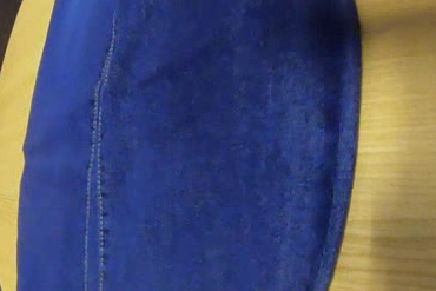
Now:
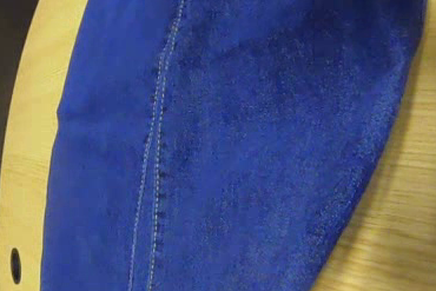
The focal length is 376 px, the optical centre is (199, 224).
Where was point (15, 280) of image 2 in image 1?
out of view
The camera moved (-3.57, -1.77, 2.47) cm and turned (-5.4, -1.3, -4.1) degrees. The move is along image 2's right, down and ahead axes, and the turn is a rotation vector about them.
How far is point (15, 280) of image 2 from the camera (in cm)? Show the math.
Match in image 1: out of view, so can't triangulate
Depth by eye ≈ 55.4 cm
